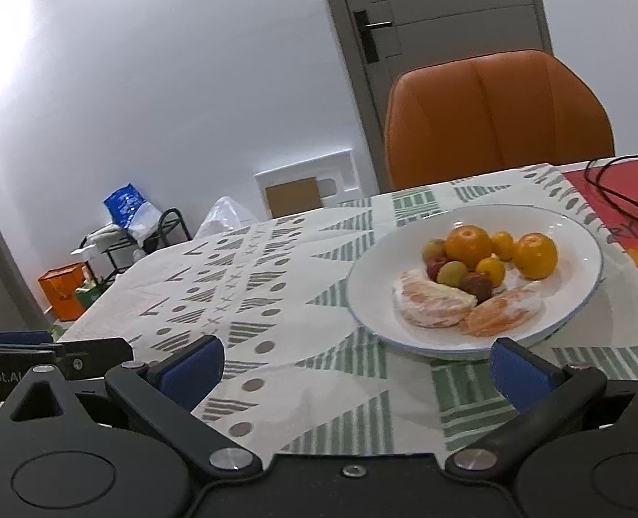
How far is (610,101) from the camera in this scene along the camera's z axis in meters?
1.046

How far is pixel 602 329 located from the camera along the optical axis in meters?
0.239

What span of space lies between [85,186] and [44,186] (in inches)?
14.47

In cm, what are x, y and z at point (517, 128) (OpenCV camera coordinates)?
(40.0, -26.5, 74.6)

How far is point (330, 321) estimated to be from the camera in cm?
36.0

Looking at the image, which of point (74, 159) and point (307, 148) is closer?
point (307, 148)

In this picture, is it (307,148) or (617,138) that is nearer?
(617,138)

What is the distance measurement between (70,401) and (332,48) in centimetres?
174.8

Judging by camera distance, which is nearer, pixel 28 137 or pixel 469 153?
pixel 469 153

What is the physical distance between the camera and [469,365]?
0.265 meters

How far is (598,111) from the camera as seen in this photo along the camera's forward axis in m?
0.640

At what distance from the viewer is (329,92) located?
5.442 ft

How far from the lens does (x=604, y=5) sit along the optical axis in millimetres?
855

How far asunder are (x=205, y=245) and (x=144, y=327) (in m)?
0.224

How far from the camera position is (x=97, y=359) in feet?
0.581

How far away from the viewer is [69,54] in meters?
1.719

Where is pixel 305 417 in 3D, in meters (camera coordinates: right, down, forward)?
(-0.010, 0.108, 0.271)

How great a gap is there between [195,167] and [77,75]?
87.2cm

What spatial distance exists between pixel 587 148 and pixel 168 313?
0.784m

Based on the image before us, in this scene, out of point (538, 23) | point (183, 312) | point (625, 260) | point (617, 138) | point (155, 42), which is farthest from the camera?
point (155, 42)

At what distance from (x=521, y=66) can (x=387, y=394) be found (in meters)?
0.758

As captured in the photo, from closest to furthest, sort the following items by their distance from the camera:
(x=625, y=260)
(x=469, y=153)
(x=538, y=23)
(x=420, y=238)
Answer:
(x=625, y=260) → (x=420, y=238) → (x=469, y=153) → (x=538, y=23)

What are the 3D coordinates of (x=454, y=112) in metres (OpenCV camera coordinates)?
(0.262, -0.287, 0.750)
